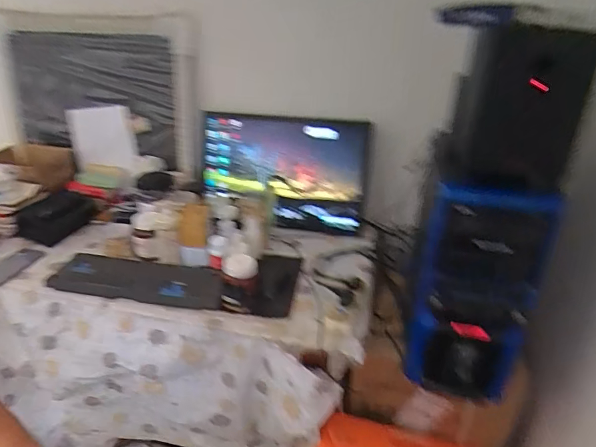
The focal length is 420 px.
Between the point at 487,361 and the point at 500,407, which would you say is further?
the point at 500,407

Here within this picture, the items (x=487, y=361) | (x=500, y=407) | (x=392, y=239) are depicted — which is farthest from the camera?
(x=392, y=239)

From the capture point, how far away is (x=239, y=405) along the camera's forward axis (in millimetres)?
953

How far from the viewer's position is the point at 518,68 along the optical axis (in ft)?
2.06

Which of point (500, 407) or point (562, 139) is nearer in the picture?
point (562, 139)

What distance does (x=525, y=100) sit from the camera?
63.0 cm

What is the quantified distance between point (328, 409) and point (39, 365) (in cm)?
68.6

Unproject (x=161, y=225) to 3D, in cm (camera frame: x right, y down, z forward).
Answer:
(-34.6, 0.4, 103.7)

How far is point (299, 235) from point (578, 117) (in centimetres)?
83.4

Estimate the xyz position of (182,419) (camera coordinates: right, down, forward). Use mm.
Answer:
(-281, 475, 1000)

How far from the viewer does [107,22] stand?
123.8 cm

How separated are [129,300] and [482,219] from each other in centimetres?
74.3

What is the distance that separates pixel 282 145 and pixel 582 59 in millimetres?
813

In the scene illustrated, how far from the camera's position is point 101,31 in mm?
1282

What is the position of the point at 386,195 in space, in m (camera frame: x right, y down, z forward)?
(0.215, -0.068, 1.045)

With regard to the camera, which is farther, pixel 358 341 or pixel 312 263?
pixel 312 263

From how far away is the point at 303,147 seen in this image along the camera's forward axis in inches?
49.40

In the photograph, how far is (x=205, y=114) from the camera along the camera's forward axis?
4.188 feet

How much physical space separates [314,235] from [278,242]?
135 millimetres

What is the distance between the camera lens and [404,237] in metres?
1.27

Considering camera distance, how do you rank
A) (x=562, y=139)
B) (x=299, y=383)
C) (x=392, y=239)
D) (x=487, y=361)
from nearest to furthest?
(x=562, y=139)
(x=487, y=361)
(x=299, y=383)
(x=392, y=239)

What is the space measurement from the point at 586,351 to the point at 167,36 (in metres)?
1.29

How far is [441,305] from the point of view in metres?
0.73
